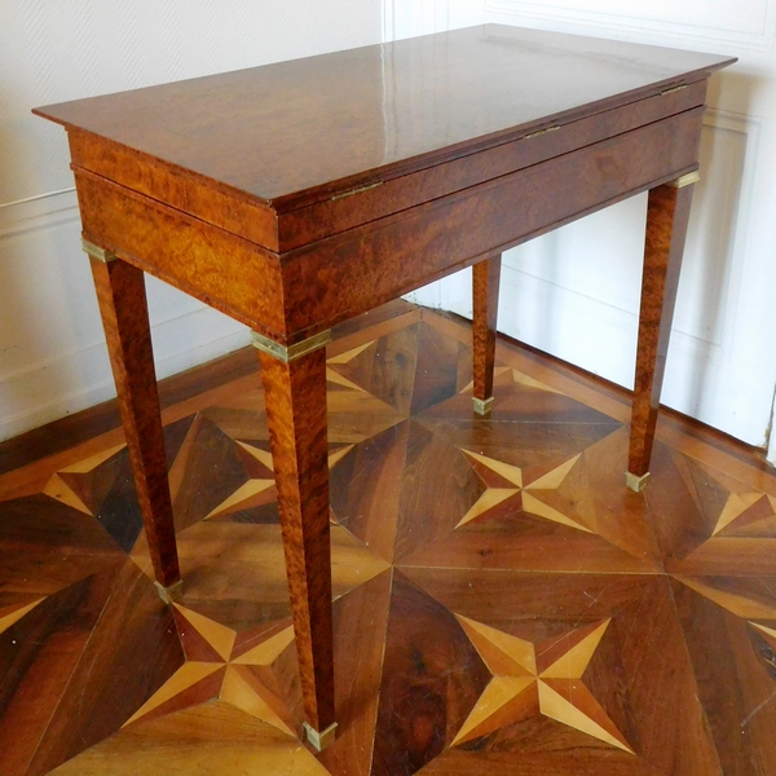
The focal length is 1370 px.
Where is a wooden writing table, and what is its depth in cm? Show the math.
Pixel: (367, 228)
Opposite edges: (114, 362), (719, 57)
Size in the image = √((719 - 114)² + (362 - 57)²) = 678 px
Physical size ≈ 103.9 cm
Depth = focal length · physical size / size in the image = 1370 · 103.9 / 678 = 209.9 cm
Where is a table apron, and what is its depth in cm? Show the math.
Pixel: (379, 242)
Opposite edges: (95, 242), (695, 164)
Size in the image = √((695 - 95)² + (242 - 164)²) = 605 px
Physical size ≈ 90.0 cm
Depth = focal length · physical size / size in the image = 1370 · 90.0 / 605 = 203.8 cm
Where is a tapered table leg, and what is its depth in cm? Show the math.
Pixel: (304, 517)
Opposite edges: (285, 351), (323, 746)
Size in the image = √((323 - 285)² + (746 - 351)²) = 397 px
Physical size ≈ 58.7 cm
Depth = focal length · physical size / size in the image = 1370 · 58.7 / 397 = 202.6 cm
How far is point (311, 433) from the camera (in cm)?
197.5
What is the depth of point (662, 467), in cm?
291.1
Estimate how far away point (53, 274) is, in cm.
301.9
